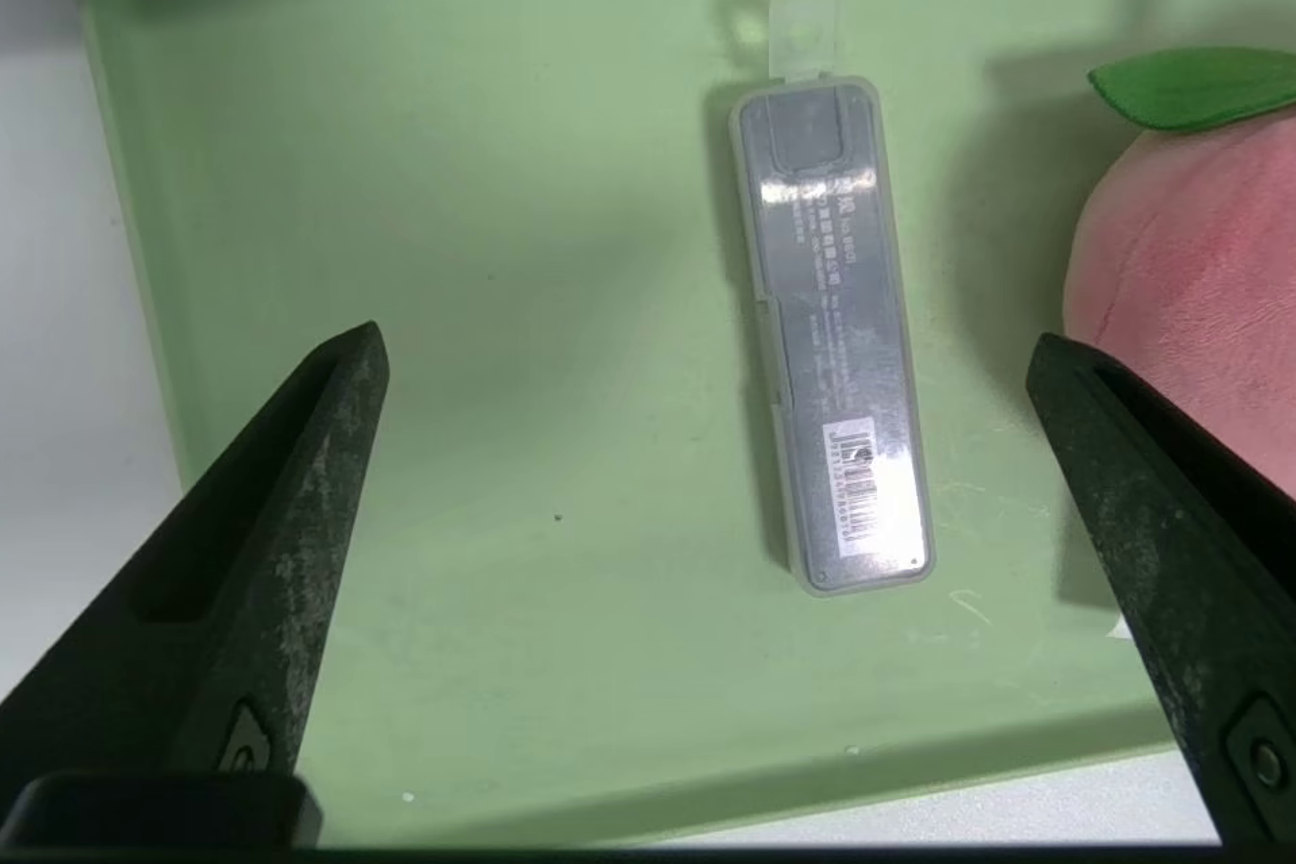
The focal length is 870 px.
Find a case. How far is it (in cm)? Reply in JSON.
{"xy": [834, 338], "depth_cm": 21.2}
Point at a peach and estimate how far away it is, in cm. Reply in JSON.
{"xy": [1288, 296], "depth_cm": 15.7}
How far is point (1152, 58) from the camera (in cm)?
19.1
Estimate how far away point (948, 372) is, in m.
0.228
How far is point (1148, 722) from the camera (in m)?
0.239
